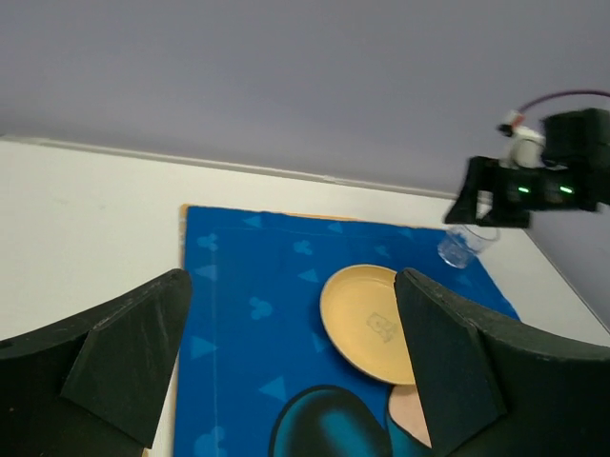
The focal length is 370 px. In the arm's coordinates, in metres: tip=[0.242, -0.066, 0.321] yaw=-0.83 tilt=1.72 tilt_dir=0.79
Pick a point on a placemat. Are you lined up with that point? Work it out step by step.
Placemat: at (259, 361)
Going straight down, the gripper lands: below the picture
Error right in the picture ≈ 0.040 m
Error up in the picture ≈ 0.134 m
Picture right, in the arm's axes = (cos(yaw), sin(yaw)) = (cos(-0.83), sin(-0.83)) = (0.675, -0.738)
Picture up, in the arm's axes = (-sin(yaw), cos(yaw)) = (0.738, 0.675)
Move = error right × picture right + error up × picture up = 0.040 × (0.675, -0.738) + 0.134 × (0.738, 0.675) = (0.126, 0.061) m
Target = tip + move = (0.242, -0.066) + (0.126, 0.061) = (0.368, -0.005) m
Length of the move = √(0.126² + 0.061²) = 0.140 m
Lined up (within 0.02 m)? 0.140 ≥ 0.02, so no
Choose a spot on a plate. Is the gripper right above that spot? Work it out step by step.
Plate: at (358, 308)
Going straight down, the gripper lands: below the picture
Error right in the picture ≈ 0.180 m
Error up in the picture ≈ 0.239 m
Picture right, in the arm's axes = (cos(yaw), sin(yaw)) = (cos(-0.83), sin(-0.83)) = (0.675, -0.738)
Picture up, in the arm's axes = (-sin(yaw), cos(yaw)) = (0.738, 0.675)
Move = error right × picture right + error up × picture up = 0.180 × (0.675, -0.738) + 0.239 × (0.738, 0.675) = (0.298, 0.028) m
Target = tip + move = (0.242, -0.066) + (0.298, 0.028) = (0.540, -0.038) m
Length of the move = √(0.298² + 0.028²) = 0.299 m
Lined up (within 0.02 m)? 0.299 ≥ 0.02, so no
